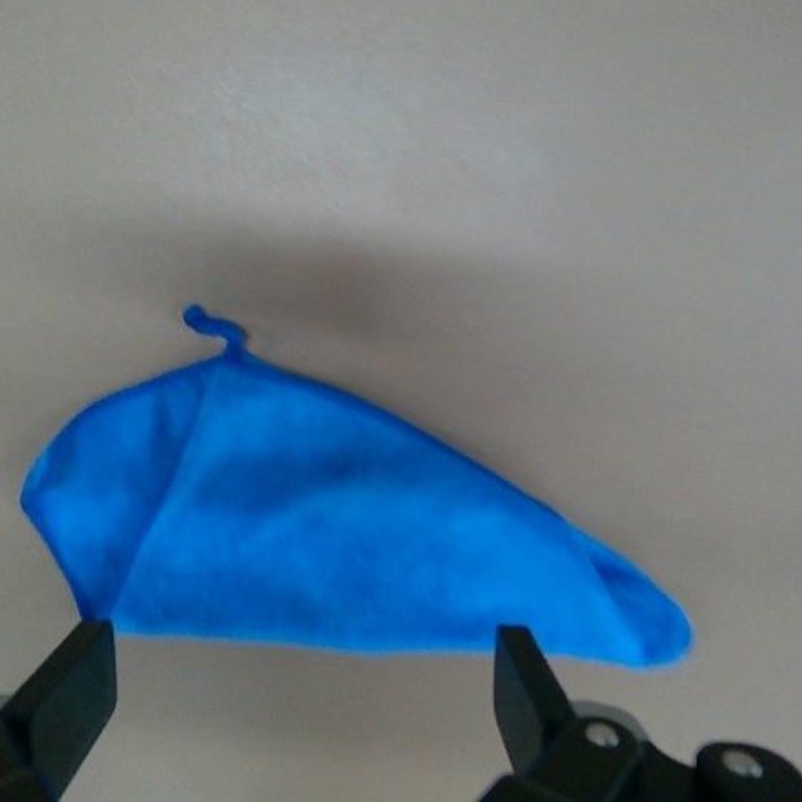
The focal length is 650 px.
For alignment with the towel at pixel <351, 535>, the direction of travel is right.
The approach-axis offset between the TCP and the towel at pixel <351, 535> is 6 inches.
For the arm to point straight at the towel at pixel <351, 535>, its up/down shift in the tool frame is 1 inch down.
